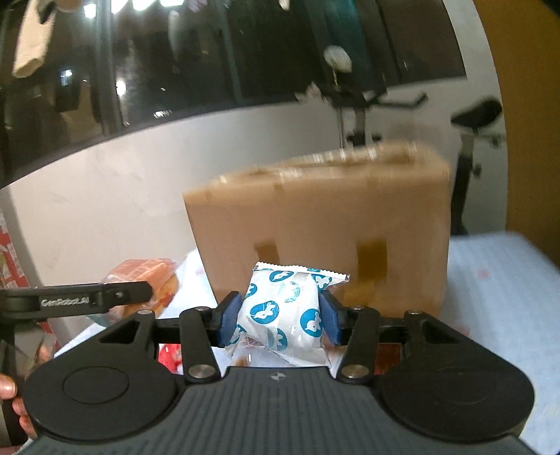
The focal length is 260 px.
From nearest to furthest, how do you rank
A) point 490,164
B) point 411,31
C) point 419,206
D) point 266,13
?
point 419,206, point 490,164, point 411,31, point 266,13

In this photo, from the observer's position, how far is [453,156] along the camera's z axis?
1.061 meters

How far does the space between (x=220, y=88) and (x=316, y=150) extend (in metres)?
0.711

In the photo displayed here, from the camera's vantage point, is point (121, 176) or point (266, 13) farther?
point (266, 13)

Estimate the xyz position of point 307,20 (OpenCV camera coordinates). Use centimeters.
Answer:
(20.8, -160.9, 148.6)

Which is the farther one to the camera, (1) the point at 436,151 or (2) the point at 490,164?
(1) the point at 436,151

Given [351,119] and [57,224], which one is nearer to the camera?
[57,224]

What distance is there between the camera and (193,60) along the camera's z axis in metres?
1.226

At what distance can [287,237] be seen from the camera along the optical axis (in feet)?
0.888

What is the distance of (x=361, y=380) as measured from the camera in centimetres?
5.3

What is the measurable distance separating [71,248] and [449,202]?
1368 millimetres

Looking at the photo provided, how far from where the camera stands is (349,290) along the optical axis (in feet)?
0.852

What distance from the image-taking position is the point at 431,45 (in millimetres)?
936

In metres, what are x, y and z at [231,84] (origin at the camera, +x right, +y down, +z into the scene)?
(-0.287, -0.882, 1.358)

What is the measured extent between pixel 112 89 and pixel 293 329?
1.502 meters

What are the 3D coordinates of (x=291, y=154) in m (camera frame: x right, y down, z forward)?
(0.069, -0.466, 1.497)

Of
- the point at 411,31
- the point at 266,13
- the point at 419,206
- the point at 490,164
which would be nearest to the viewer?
the point at 419,206

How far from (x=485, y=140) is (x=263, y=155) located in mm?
1120

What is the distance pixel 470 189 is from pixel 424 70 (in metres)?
0.697

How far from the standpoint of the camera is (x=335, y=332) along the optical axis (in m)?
0.095

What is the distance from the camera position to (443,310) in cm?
31.5

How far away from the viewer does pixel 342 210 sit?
0.233 metres

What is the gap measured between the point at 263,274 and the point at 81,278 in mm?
1290
